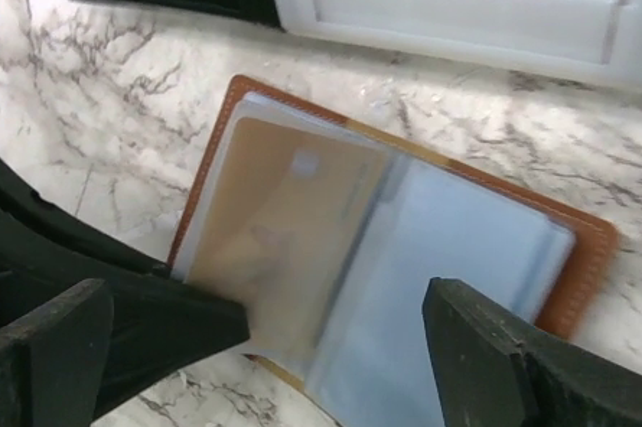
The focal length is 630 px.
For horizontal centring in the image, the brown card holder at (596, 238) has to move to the left.
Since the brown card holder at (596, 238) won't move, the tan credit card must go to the right in the image to meet it.
